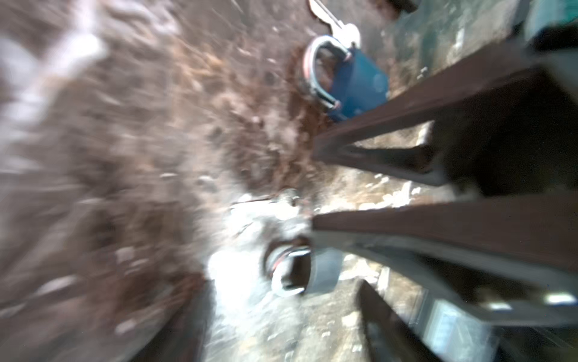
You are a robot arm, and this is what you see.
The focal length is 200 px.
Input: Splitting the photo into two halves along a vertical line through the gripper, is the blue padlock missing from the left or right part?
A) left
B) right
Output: A
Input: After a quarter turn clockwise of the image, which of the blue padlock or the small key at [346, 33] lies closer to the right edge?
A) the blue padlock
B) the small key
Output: B
